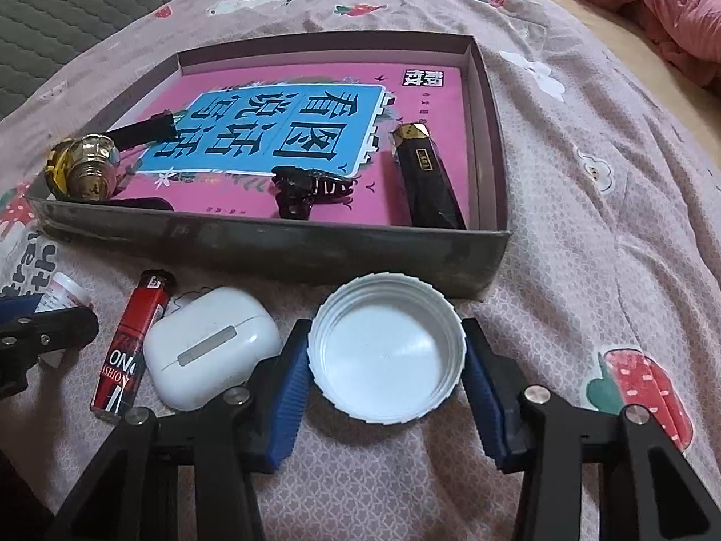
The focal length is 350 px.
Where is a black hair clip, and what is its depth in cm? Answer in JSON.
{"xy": [301, 189], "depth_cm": 15.3}
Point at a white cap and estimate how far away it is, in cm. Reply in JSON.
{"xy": [387, 338], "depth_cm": 11.3}
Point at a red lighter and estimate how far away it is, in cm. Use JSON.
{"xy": [123, 365], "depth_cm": 11.2}
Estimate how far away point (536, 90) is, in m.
0.24
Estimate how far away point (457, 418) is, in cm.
11.2
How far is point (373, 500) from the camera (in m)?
0.09
